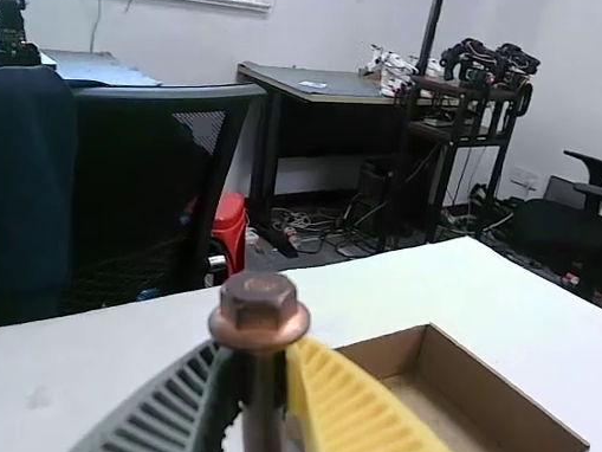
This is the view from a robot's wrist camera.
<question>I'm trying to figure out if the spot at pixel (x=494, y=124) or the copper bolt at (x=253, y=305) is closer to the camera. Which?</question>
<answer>copper bolt at (x=253, y=305)</answer>
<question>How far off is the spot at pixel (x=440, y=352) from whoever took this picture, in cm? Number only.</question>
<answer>46.5</answer>
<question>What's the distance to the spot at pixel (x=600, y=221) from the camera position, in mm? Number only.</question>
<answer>2139</answer>
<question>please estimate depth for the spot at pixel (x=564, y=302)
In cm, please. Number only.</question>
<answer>67.8</answer>
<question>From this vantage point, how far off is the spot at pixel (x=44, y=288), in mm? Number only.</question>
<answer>521</answer>
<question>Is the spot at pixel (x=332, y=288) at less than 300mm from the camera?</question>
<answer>no</answer>
